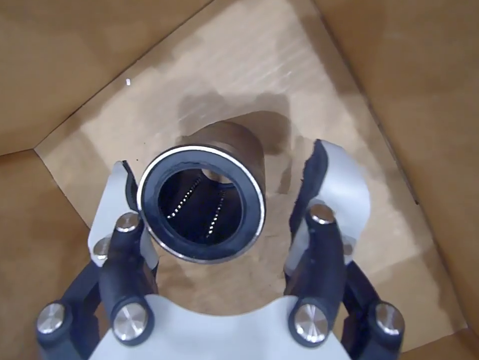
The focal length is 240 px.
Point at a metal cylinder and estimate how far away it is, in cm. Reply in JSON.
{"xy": [178, 195], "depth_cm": 11.0}
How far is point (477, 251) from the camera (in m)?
0.100
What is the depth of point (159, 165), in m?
0.089
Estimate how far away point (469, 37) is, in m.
0.052
